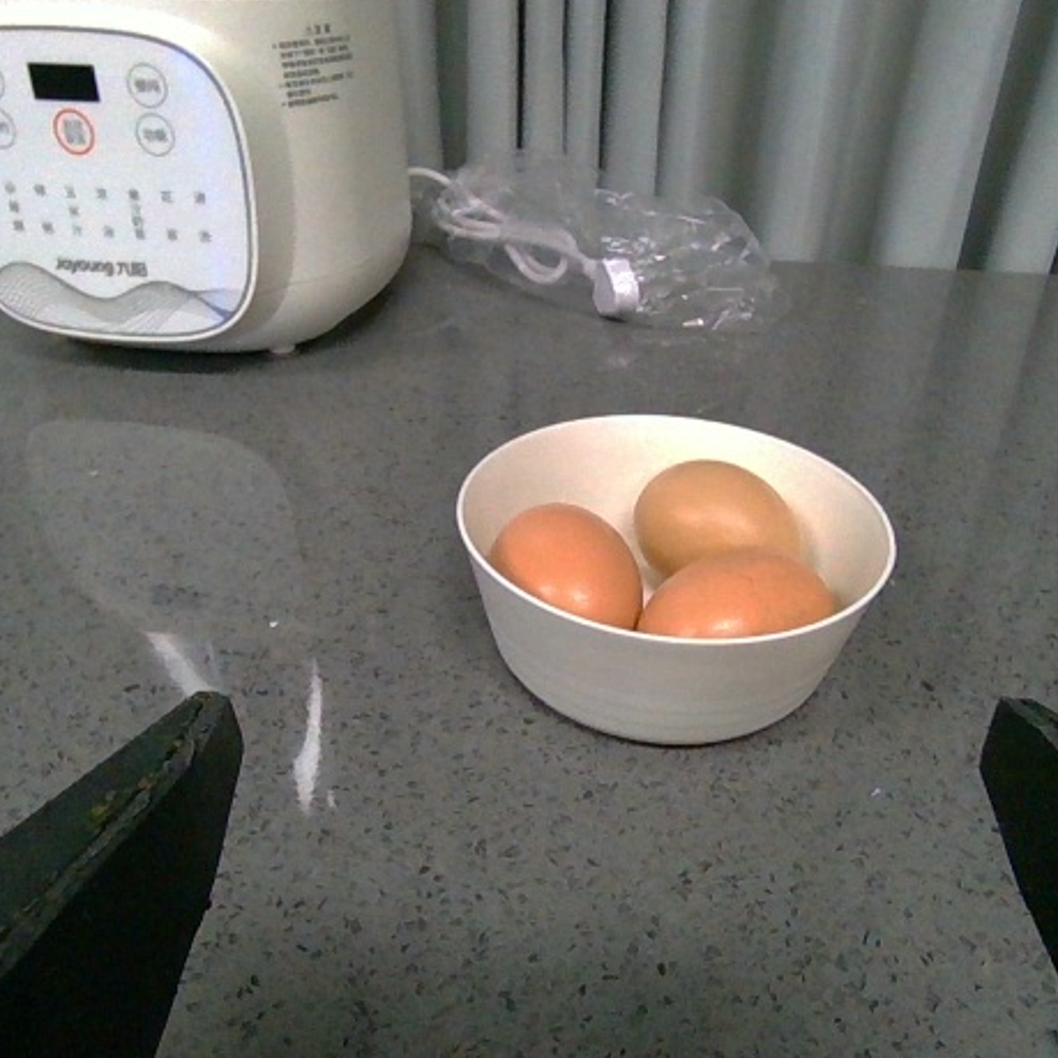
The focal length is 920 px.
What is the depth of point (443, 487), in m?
0.36
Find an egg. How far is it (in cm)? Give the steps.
Position in the image: (556, 552)
Opposite edges: (505, 525), (641, 593)
Span in the image = √((641 − 505)² + (593 − 525)²) = 152 px
Real span ≈ 4.3 cm
Depth = focal length × real span ÷ span in the image = 920 × 4.3 ÷ 152 = 26.0 cm
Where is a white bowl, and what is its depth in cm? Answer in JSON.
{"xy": [639, 688], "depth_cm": 21.9}
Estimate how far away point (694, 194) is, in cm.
63.3
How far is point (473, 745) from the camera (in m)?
0.24
